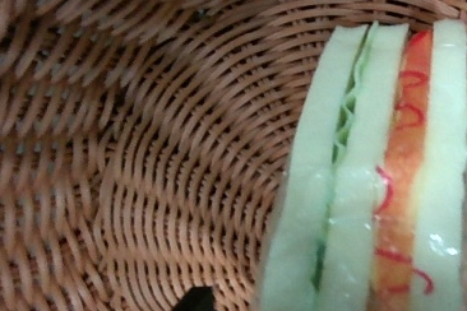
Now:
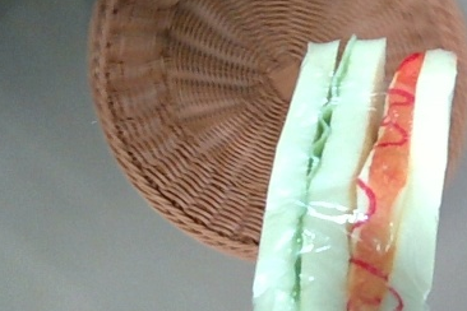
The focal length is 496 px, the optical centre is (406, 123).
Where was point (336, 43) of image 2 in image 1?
moved
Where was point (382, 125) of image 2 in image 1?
moved
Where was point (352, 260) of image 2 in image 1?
moved
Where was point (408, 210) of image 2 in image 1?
moved
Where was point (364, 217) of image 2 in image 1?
moved
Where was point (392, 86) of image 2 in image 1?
moved
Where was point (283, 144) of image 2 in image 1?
moved
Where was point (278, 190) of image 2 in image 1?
moved
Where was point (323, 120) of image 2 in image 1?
moved
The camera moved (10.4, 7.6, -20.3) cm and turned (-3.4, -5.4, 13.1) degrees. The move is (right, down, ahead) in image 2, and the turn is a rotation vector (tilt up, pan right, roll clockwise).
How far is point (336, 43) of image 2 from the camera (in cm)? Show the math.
Match in image 1: it moved, so can't triangulate
Depth by eye ≈ 17.1 cm
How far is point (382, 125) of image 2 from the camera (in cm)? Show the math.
Match in image 1: it moved, so can't triangulate
Depth by eye ≈ 14.7 cm
